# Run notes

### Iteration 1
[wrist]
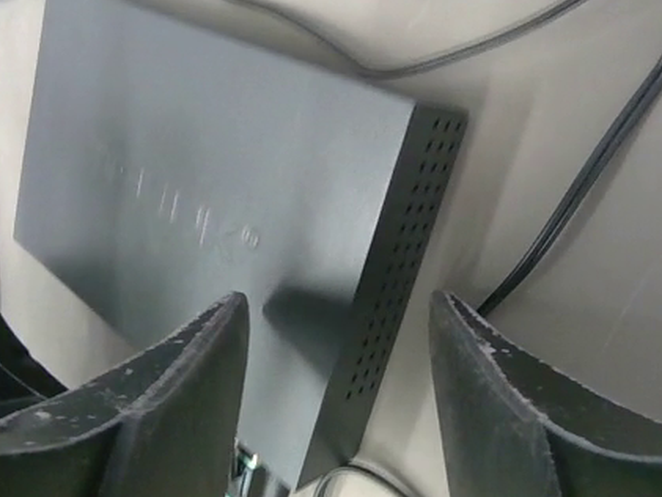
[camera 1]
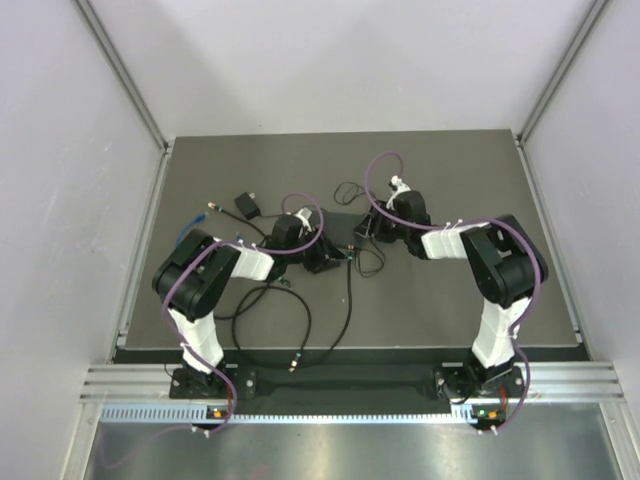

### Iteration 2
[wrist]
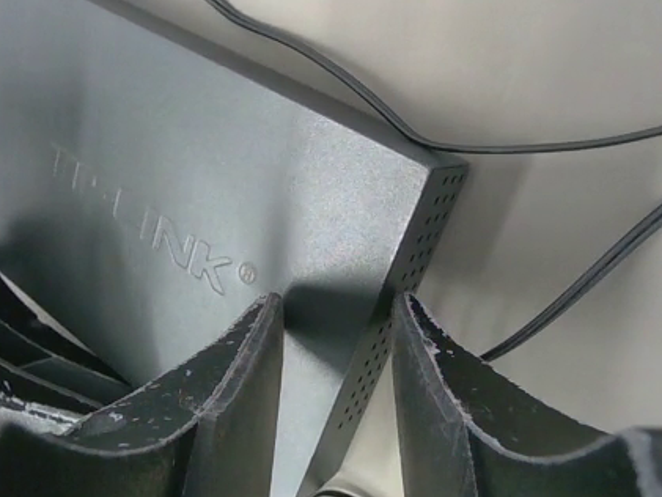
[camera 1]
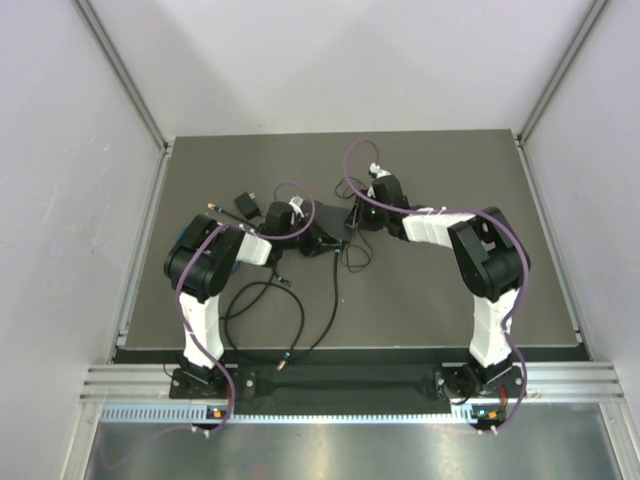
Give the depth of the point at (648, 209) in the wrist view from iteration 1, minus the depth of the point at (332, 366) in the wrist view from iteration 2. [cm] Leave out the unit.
-3
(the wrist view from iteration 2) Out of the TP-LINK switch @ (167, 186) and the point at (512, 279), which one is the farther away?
TP-LINK switch @ (167, 186)
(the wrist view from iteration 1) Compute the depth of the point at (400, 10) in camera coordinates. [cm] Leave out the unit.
15
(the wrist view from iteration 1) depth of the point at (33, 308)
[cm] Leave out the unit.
29
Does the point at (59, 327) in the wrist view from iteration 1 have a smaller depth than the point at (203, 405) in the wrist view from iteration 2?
no
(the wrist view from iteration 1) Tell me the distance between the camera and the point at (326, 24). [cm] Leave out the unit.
17
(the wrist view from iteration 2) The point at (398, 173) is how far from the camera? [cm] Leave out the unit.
13
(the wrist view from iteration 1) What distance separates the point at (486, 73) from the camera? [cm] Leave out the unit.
14
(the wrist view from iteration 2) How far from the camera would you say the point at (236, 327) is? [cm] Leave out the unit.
12
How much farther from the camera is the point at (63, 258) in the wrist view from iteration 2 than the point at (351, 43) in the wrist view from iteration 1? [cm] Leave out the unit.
5
